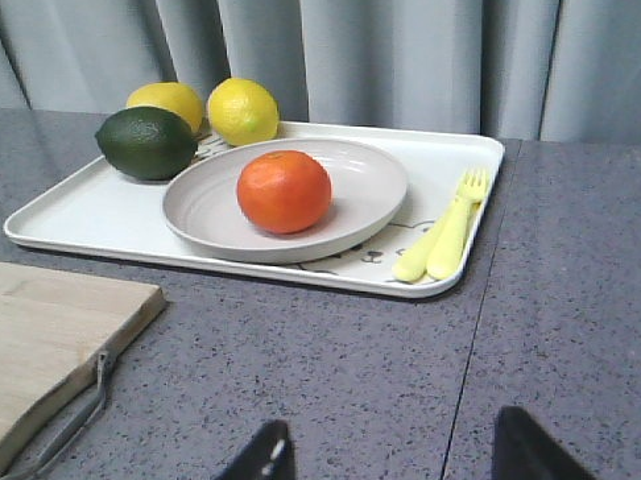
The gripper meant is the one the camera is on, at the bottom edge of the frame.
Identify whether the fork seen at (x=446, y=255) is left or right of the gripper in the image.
right
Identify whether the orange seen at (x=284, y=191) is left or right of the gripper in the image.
left
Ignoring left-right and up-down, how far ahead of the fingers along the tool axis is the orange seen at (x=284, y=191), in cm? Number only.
37.2
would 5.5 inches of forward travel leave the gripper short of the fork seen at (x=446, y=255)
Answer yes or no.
yes
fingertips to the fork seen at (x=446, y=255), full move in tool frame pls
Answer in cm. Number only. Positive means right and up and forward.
[3.7, -7.2, 34.7]
